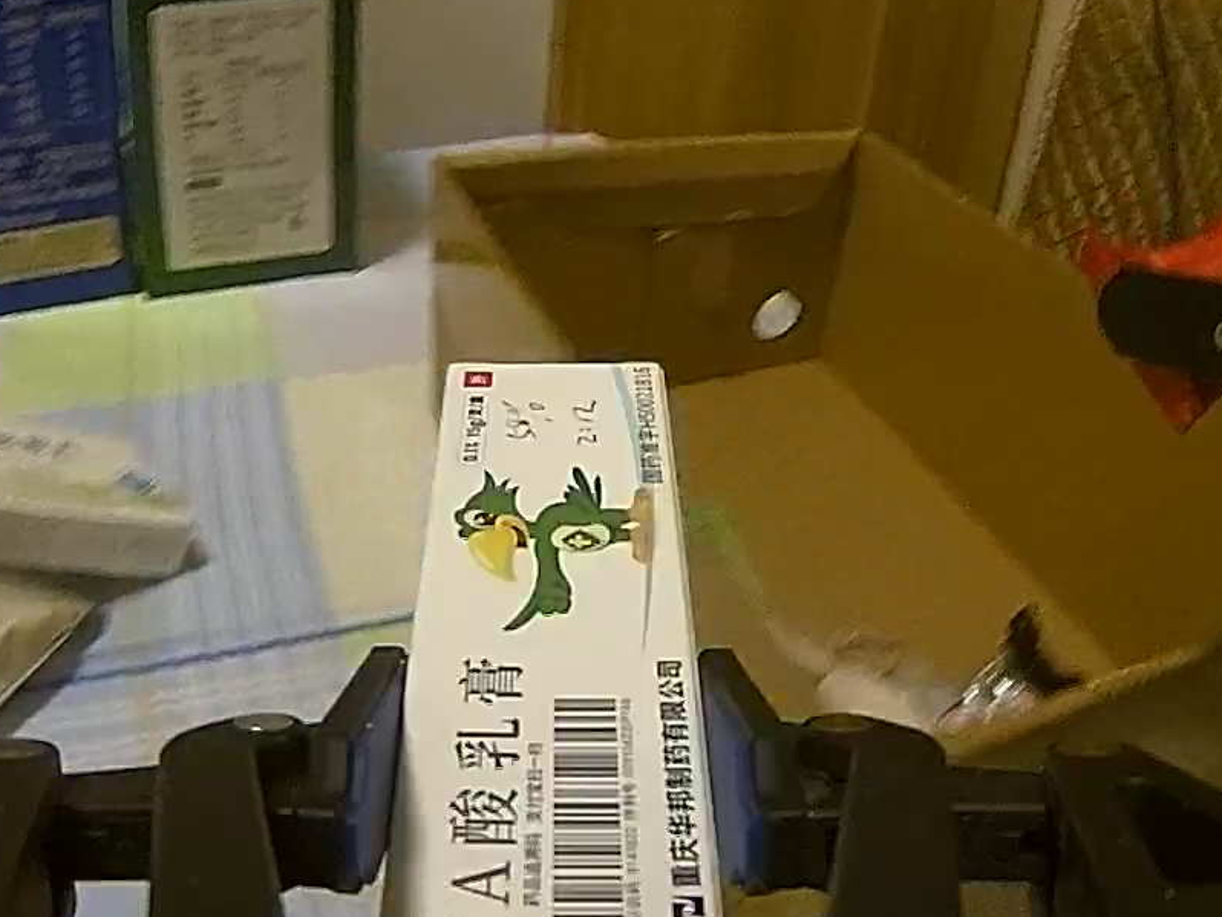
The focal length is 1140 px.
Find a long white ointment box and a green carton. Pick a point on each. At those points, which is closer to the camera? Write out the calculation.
Long white ointment box: at (561, 629), depth ≈ 14.3 cm
Green carton: at (239, 78), depth ≈ 54.4 cm
Compare the depths: 14.3 < 54.4
Closer: long white ointment box
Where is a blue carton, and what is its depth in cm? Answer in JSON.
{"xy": [25, 63], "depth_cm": 50.0}
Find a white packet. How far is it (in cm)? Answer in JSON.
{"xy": [32, 492], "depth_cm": 36.8}
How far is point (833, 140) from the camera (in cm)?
50.6
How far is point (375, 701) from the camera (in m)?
0.122
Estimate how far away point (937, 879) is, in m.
0.073
